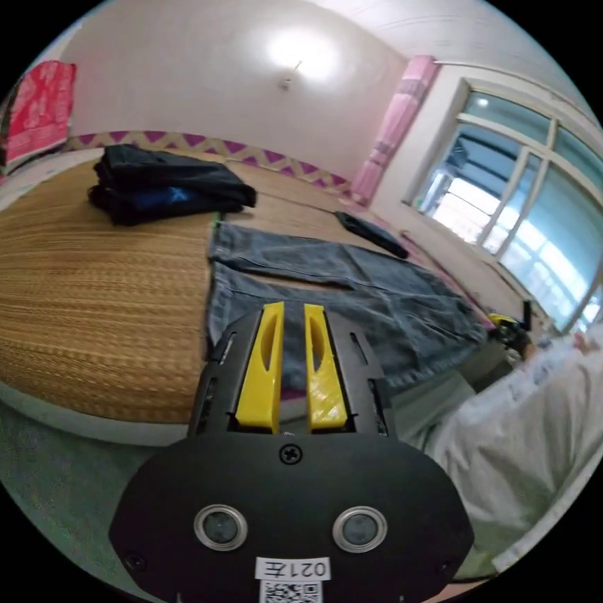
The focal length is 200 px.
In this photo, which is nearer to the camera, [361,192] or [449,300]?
[449,300]

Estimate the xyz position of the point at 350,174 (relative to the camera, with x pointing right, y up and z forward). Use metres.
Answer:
(0.533, 1.383, 1.867)

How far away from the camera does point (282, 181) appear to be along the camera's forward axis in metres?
1.22

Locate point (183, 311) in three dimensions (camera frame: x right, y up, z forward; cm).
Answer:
(-13.5, -1.1, 20.3)

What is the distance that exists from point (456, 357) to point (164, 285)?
2.092 ft

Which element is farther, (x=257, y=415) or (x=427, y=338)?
(x=427, y=338)

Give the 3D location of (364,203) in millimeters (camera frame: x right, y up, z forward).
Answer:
(675, 1044, 1898)

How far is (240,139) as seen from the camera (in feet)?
4.43

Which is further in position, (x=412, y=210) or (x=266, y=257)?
(x=412, y=210)

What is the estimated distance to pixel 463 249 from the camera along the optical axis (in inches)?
46.74

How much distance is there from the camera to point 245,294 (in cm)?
26.4

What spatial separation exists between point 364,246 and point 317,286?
0.41m

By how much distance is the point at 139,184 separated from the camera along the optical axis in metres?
0.24

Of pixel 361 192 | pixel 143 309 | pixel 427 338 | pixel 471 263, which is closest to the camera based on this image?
pixel 143 309

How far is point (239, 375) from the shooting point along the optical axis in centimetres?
7.5

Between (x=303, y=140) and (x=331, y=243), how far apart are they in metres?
1.67

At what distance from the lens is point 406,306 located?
44.0 centimetres

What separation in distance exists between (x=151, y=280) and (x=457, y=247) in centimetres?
178.0

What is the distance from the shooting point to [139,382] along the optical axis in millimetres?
129

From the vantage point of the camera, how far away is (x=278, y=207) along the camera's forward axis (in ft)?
2.17

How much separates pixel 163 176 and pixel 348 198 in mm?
1955

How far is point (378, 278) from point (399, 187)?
1.63 meters

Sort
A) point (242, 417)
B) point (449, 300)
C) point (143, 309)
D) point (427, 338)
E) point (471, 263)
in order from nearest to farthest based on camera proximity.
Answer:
point (242, 417), point (143, 309), point (427, 338), point (449, 300), point (471, 263)
